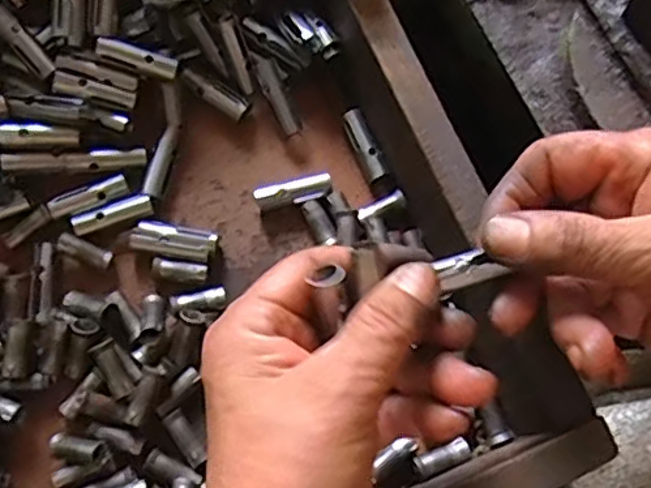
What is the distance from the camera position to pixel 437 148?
30.5cm

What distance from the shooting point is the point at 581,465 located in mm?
271

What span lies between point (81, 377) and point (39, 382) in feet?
0.06

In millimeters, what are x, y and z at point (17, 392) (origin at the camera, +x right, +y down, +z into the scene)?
(-134, 64, 312)

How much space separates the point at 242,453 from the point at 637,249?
0.14 meters

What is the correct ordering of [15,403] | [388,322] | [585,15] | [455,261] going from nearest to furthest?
[388,322] < [455,261] < [15,403] < [585,15]

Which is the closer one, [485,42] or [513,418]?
[513,418]

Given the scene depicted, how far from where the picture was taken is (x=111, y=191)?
336 millimetres

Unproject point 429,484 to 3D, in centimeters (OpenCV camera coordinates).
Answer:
(4.5, 10.3, 31.3)

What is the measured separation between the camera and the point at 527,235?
244 mm

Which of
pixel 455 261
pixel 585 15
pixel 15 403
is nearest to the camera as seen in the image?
pixel 455 261

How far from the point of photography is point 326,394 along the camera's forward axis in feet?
0.70

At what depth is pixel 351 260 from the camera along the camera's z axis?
24.6cm

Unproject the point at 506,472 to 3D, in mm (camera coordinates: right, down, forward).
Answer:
(67, 84, 270)

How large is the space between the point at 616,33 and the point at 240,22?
17.0 cm

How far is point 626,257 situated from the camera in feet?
0.75

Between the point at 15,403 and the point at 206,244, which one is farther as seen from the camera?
the point at 206,244

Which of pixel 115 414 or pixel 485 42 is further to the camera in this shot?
pixel 485 42

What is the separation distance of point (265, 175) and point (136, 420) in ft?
0.42

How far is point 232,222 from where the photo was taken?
0.35 metres

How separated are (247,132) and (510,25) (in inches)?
5.33

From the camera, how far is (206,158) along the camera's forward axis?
0.36 meters

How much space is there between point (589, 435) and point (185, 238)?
187 mm
